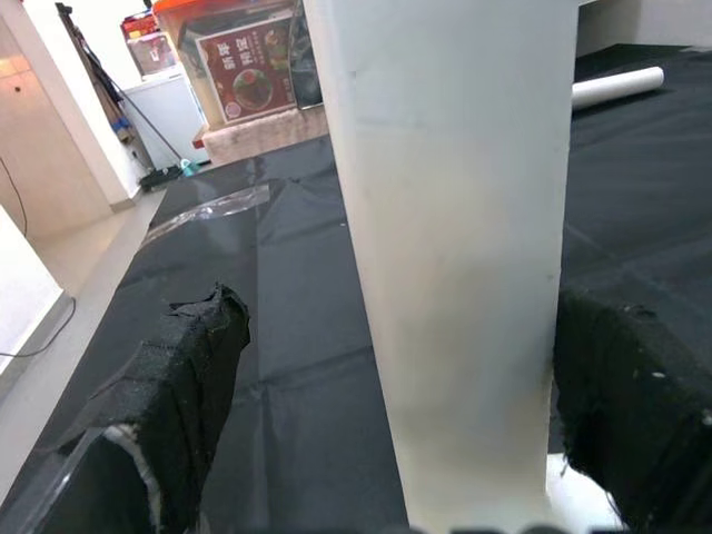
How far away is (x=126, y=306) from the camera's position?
0.39 m

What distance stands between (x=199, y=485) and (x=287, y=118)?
3.476 feet

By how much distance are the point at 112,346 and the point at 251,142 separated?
0.81 metres

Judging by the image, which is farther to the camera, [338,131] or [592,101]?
[592,101]

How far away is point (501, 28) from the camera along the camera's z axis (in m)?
0.06

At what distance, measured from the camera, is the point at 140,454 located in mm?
60

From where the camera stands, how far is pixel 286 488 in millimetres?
199

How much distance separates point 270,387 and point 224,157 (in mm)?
912

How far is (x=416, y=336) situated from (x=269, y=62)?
106.9cm

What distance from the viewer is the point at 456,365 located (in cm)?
8.8

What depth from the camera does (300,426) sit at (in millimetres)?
228

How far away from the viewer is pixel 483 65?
64 mm

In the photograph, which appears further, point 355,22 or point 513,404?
point 513,404

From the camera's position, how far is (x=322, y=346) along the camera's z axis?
27.9 cm

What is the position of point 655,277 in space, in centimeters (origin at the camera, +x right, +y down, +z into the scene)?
(17.2, 0.7, 26.1)

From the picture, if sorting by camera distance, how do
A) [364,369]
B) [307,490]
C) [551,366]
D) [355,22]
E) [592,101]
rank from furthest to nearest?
[592,101], [364,369], [307,490], [551,366], [355,22]

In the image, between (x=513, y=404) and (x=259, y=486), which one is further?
(x=259, y=486)

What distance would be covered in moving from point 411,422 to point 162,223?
20.86 inches

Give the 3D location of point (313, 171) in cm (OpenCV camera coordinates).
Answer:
(-6.0, -12.1, 58.5)

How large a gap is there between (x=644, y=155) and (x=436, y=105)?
1.388 ft

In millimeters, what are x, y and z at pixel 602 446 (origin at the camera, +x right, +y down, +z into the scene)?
(41, 30, 75)

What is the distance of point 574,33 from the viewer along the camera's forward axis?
0.06 metres

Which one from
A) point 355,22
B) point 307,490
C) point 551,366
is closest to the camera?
point 355,22
